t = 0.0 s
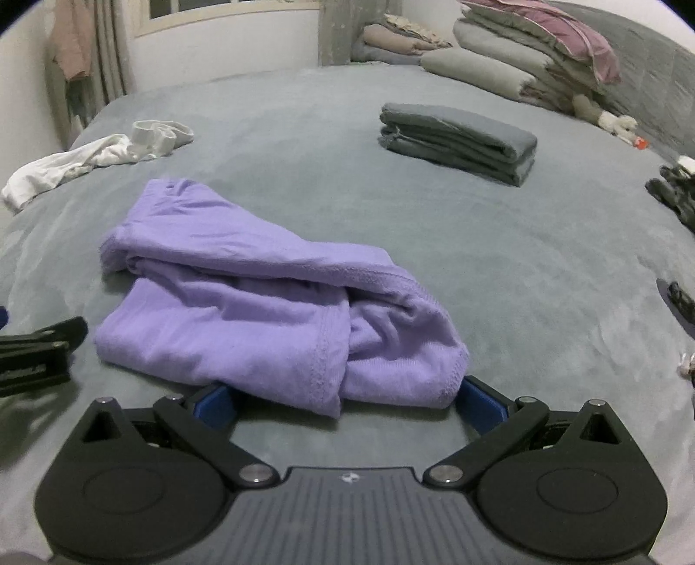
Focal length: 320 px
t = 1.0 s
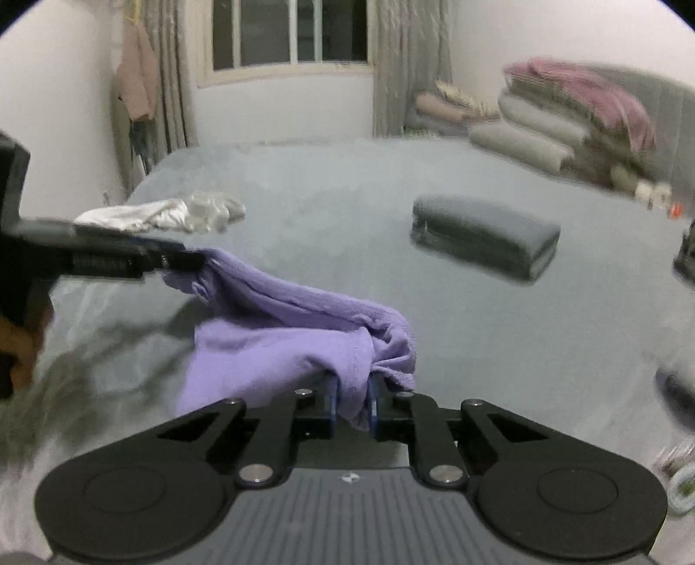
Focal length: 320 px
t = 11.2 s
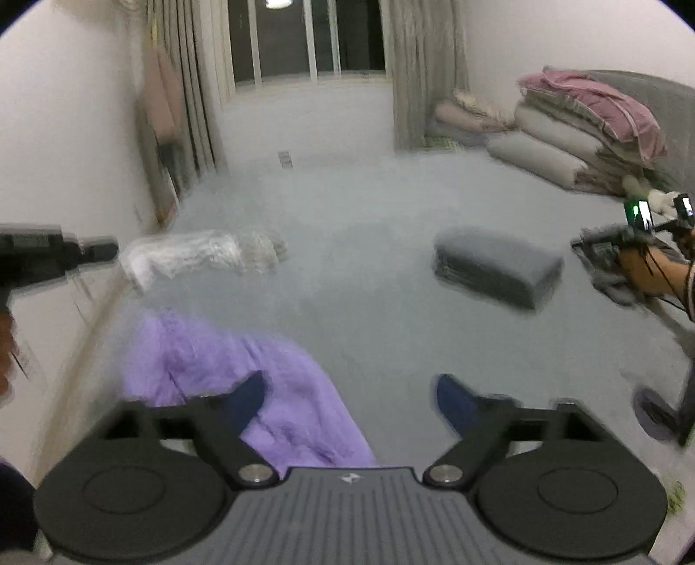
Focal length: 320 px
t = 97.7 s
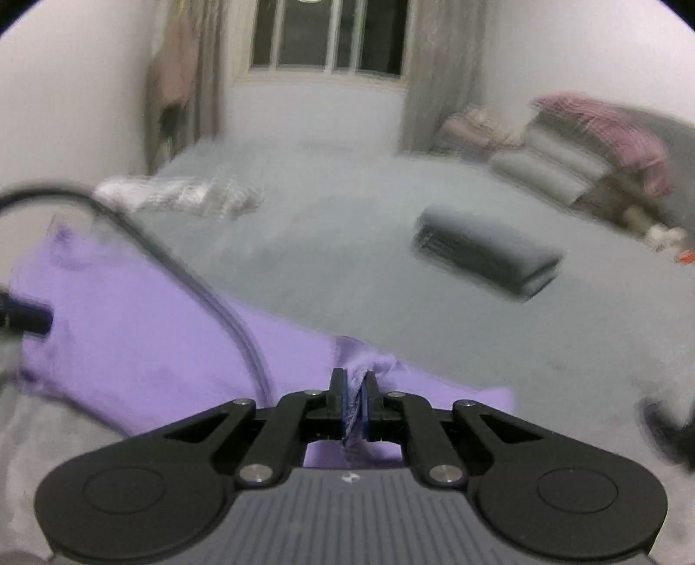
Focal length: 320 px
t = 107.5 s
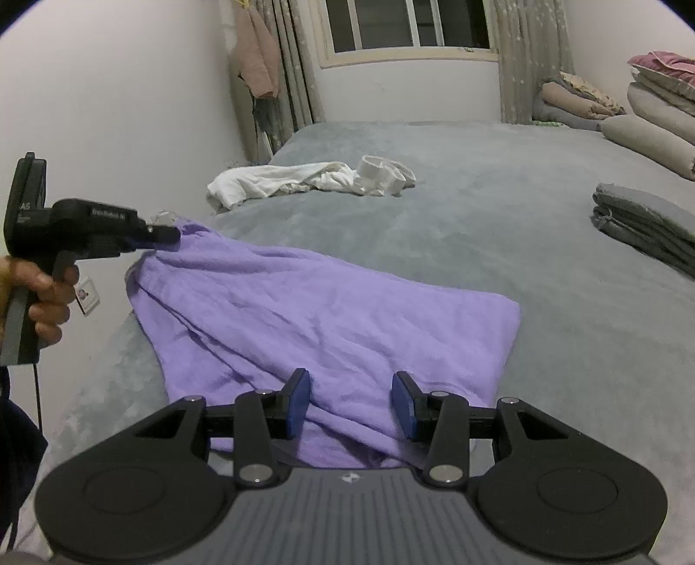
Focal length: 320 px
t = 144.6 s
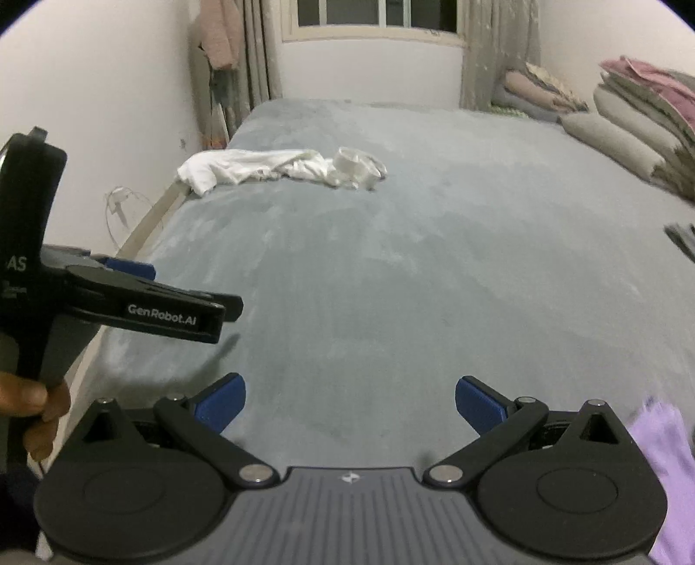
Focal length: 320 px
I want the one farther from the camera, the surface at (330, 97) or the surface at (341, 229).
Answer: surface at (330, 97)
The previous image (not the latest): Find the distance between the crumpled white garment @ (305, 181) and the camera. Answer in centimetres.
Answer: 51.2
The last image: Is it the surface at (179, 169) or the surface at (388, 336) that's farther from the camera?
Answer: surface at (179, 169)
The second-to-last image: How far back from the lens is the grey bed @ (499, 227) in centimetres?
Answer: 33.6
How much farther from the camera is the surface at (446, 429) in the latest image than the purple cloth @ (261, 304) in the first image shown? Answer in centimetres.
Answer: 5.1
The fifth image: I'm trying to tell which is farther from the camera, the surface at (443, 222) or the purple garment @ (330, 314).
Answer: surface at (443, 222)
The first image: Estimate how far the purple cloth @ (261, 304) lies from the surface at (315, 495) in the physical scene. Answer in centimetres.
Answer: 9.5
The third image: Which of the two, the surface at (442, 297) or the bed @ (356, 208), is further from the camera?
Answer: bed @ (356, 208)
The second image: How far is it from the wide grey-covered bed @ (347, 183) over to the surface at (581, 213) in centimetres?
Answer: 57.7
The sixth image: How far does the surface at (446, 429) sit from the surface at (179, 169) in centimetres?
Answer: 50.8
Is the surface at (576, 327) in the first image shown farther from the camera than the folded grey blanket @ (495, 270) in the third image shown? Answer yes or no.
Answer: no
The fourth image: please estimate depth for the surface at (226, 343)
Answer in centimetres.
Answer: 23.2
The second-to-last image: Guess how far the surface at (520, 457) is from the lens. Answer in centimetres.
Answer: 5.7
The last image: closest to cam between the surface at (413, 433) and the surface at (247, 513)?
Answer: surface at (247, 513)
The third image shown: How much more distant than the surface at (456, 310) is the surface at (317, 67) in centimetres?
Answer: 176.9
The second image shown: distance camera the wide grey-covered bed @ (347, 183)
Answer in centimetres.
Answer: 68.7
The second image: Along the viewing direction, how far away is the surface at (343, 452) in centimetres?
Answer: 18.1
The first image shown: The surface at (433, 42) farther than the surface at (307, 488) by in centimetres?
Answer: 156.2
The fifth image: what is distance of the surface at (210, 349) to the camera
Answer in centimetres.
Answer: 19.7
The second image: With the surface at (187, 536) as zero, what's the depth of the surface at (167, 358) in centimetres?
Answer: 20.6
